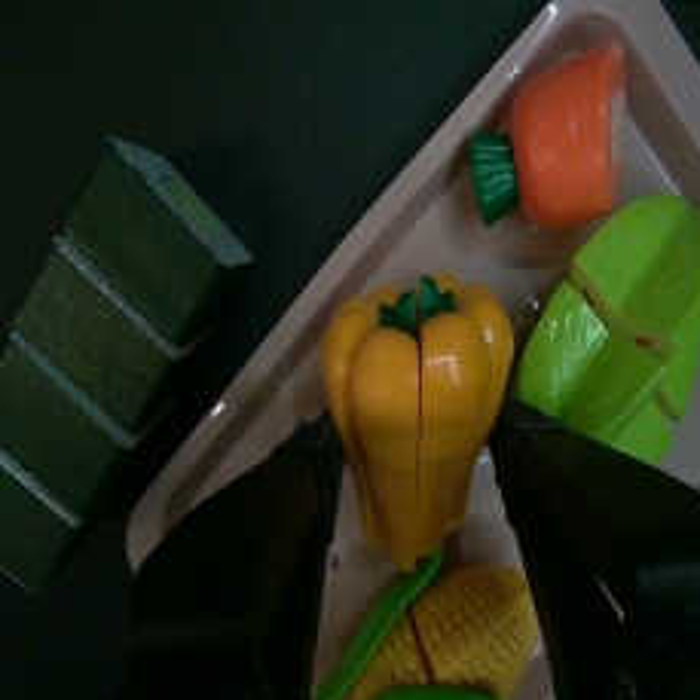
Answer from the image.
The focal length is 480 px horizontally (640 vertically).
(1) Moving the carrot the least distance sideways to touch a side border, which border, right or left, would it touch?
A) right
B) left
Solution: A)
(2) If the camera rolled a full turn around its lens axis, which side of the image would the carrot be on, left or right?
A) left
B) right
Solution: B)
